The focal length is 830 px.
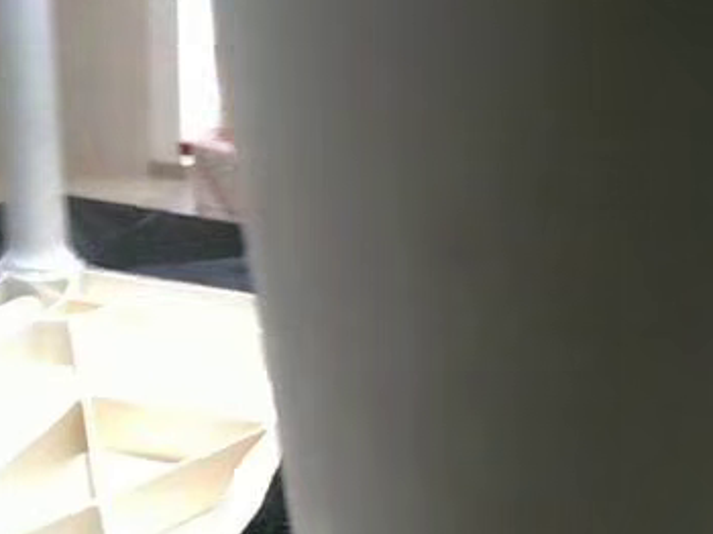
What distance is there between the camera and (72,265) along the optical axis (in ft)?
2.056

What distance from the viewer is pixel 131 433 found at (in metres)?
0.447

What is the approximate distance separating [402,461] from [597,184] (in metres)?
0.022

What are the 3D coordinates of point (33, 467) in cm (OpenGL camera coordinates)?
(-15.8, -10.0, -42.4)

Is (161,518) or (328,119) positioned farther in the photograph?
(161,518)

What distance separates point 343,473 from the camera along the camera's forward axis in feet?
0.187

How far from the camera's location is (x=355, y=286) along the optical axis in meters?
0.052

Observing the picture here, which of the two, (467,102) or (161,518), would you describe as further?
(161,518)

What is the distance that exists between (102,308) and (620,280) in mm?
569

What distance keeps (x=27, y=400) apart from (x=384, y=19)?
50.2 cm

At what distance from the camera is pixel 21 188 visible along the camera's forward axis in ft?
1.970

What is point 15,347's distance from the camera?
0.543 m

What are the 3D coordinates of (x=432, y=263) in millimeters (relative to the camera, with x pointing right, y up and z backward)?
(5, 0, -48)

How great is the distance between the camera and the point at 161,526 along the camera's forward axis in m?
0.373

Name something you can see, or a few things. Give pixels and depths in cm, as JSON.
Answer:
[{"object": "leg", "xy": [667, 318], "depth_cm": 4.3}]

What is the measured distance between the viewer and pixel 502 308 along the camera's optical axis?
0.153 feet
